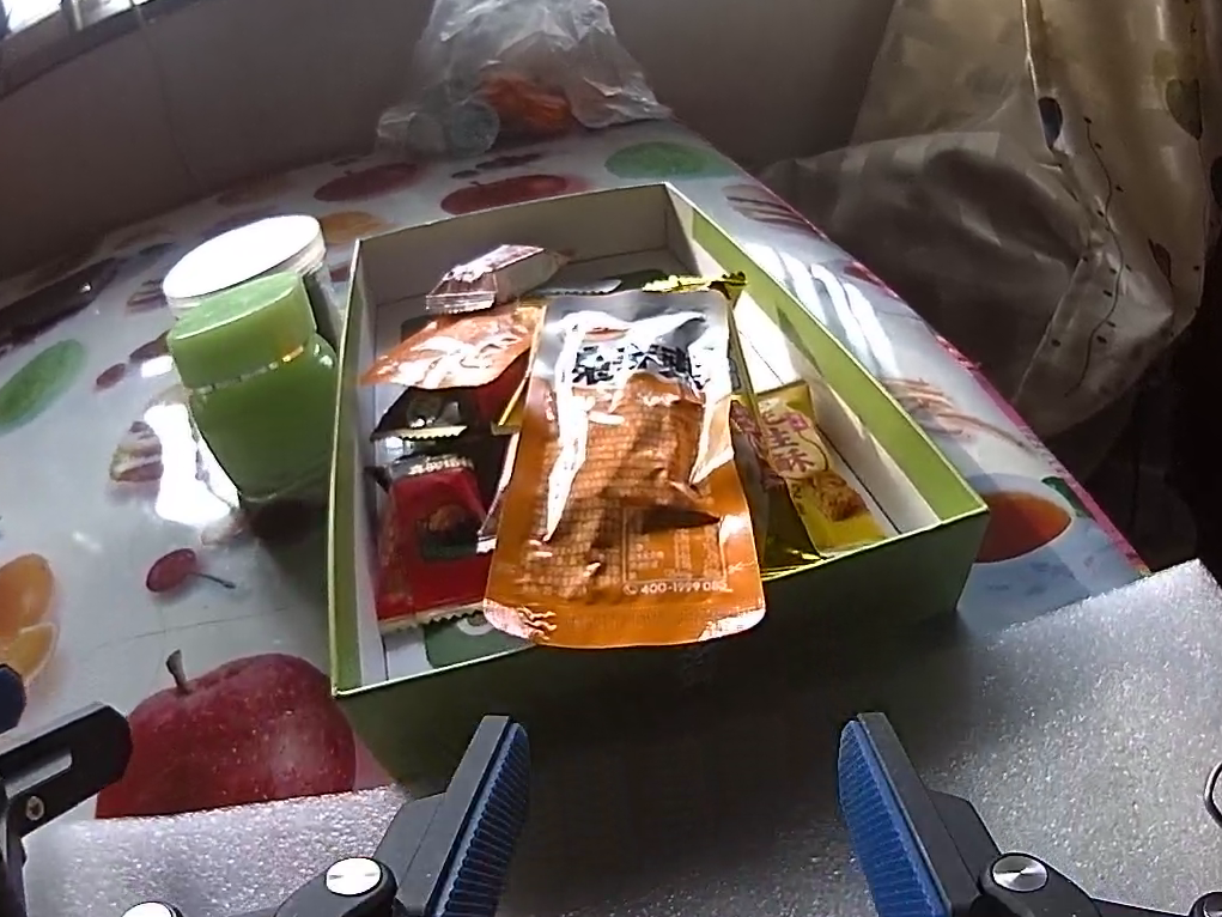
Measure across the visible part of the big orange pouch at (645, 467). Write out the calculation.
True size: about 5.1 cm
Edges: (511, 473), (735, 464)
Size in pixels = sqrt((735 - 511)^2 + (473 - 464)^2) = 224 px
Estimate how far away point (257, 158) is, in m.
0.553
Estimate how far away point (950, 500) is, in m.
0.171
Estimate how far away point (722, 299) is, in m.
0.212
